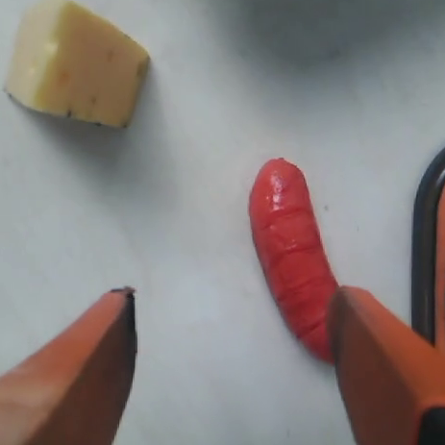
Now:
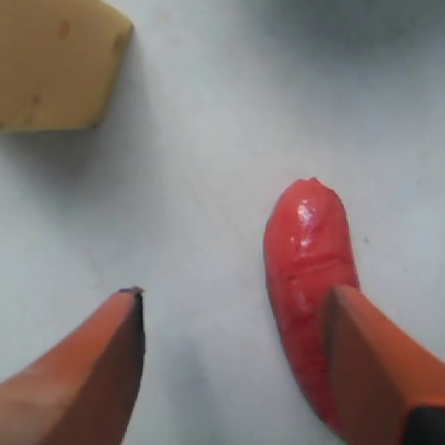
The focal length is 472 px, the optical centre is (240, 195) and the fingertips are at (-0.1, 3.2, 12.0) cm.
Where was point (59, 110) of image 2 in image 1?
[105, 109]
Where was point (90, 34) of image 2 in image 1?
[124, 60]
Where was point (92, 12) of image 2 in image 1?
[125, 46]
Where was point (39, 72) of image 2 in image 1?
[96, 81]
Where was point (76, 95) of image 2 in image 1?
[115, 101]
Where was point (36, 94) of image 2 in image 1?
[94, 96]
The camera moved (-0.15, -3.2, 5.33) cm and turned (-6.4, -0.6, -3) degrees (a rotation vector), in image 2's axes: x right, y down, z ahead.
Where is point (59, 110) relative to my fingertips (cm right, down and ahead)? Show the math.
Same point in image 1: (105, 109)
Lens distortion: small
Corrected for the turn = (105, 109) rotated by (6.4, 0.6, 3) degrees = (113, 46)
Shift in y = 46 − 110 = -64 px
Pixels from centre = 46 − 195 = -149 px
Depth = (focal length × move down − pixels from centre × move ahead) ÷ shift = (472 × (-3.2) − (-149) × 5.33) ÷ (-64) = (-1510.4 − (-794.17)) ÷ (-64) = -716.23 ÷ (-64) = 11.2 cm
Right of the camera = (x − centre x) × depth ÷ focal length = (59 − 240) × 11.2 ÷ 472 = -4.3 cm
Down from the camera = (y − centre y) × depth ÷ focal length = (110 − 195) × 11.2 ÷ 472 = -2.0 cm
Offset = (right, down, depth) − fingertips = (-4.3, -2.0, 11.2) − (-0.1, 3.2, 12.0) = (-4.2, -5.2, -0.8) cm
Between the fingers? no
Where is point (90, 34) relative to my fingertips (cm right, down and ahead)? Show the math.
Same point in image 1: (124, 60)
Lens distortion: small
Corrected for the turn = (124, 60) rotated by (6.4, 0.6, 3) degrees = (134, -5)
Shift in x = 134 − 90 = 44 px
Pixels from centre = 134 − 240 = -106 px
Depth = (focal length × move right − pixels from centre × move ahead) ÷ shift = (472 × (-0.15) − (-106) × 5.33) ÷ 44 = (-70.8 − (-564.98)) ÷ 44 = 494.18 ÷ 44 = 11.2 cm
Right of the camera = (x − centre x) × depth ÷ focal length = (90 − 240) × 11.2 ÷ 472 = -3.6 cm
Down from the camera = (y − centre y) × depth ÷ focal length = (34 − 195) × 11.2 ÷ 472 = -3.8 cm
Offset = (right, down, depth) − fingertips = (-3.6, -3.8, 11.2) − (-0.1, 3.2, 12.0) = (-3.5, -7.0, -0.8) cm
Between the fingers? no
